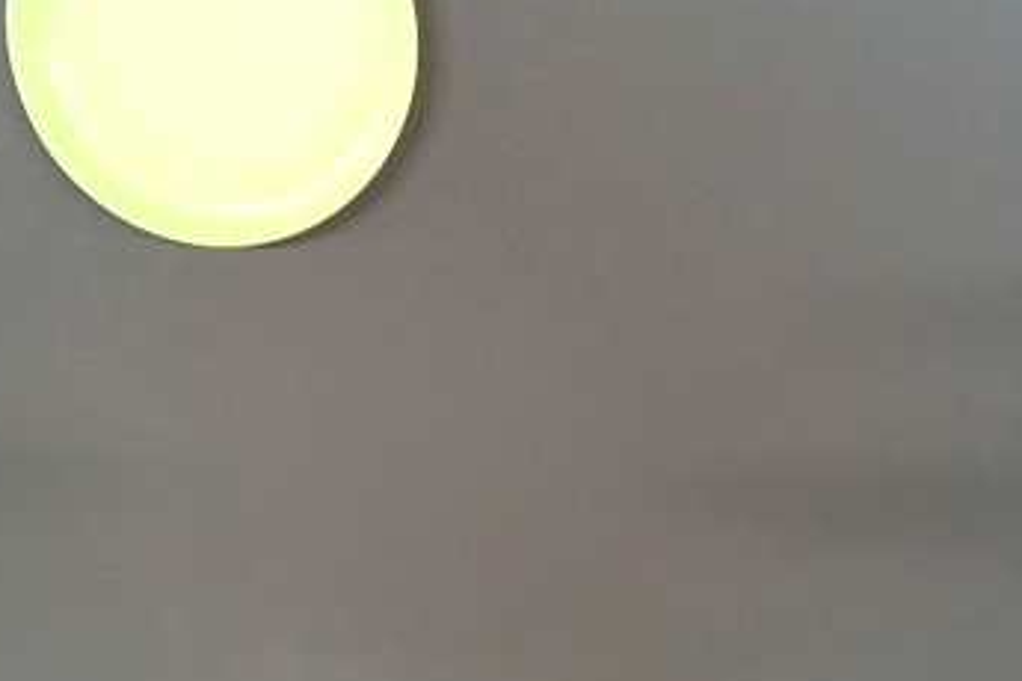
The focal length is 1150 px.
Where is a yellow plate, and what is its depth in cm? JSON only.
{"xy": [214, 31], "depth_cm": 52.4}
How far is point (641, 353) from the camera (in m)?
0.572
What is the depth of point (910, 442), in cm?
58.3
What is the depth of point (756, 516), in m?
0.599
